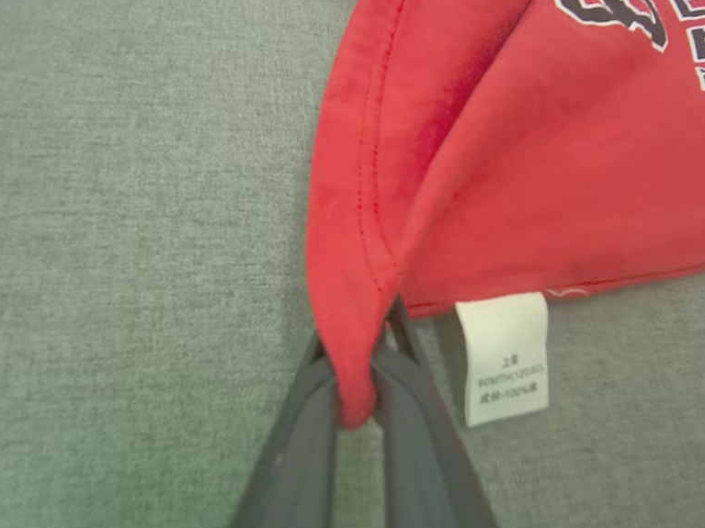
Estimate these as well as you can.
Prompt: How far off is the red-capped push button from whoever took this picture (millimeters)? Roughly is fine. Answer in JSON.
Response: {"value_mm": null}

Prompt: Where along the depth axis is the white care label, counting from the camera (millimeters)? Roughly is fine. Answer in JSON.
Response: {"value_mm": 118}

